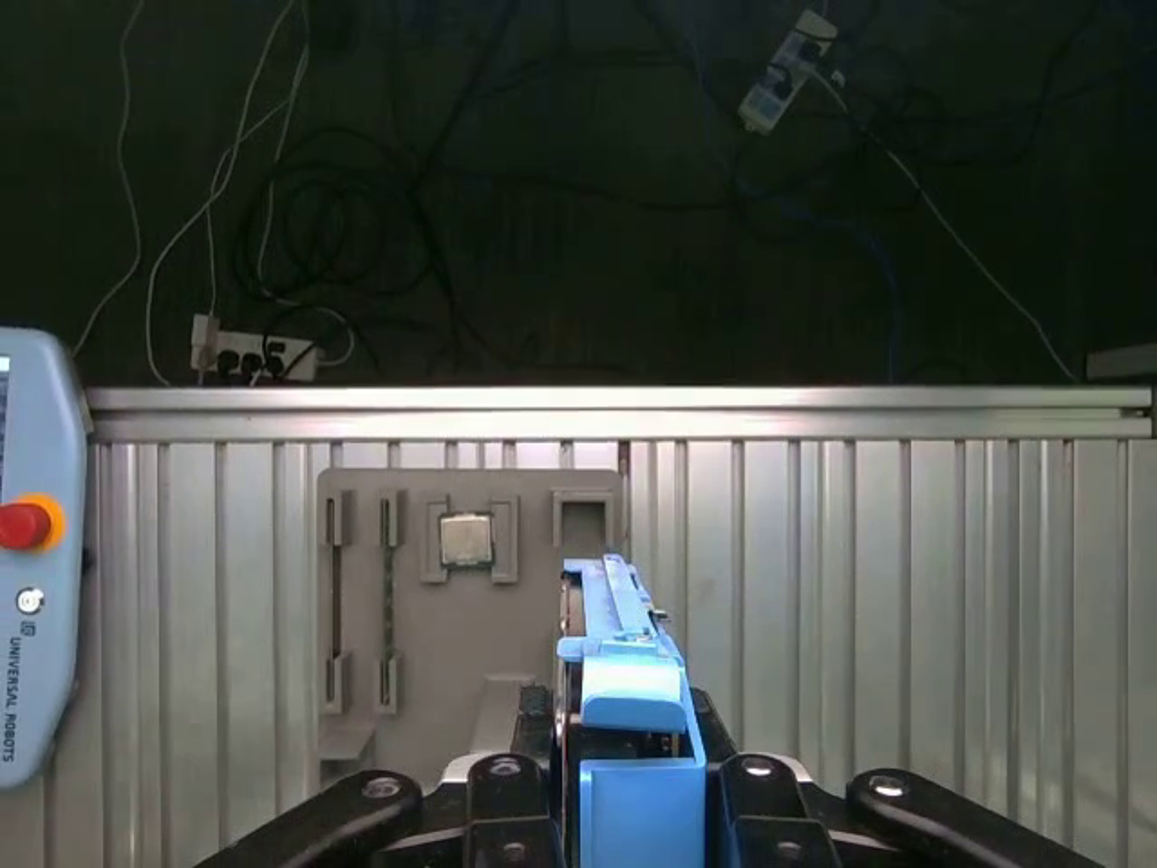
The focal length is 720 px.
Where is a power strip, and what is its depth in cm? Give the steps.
Pixel: (255, 357)
Endpoints: (192, 342), (318, 362)
Apparent span = sqrt((318 - 192)^2 + (362 - 342)^2) = 128 px
True span ≈ 21.9 cm
Depth = focal length * true span / apparent span = 720 * 21.9 / 128 = 123.2 cm
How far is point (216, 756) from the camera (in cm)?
48.9
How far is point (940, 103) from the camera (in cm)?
132.6
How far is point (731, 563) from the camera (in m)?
0.498
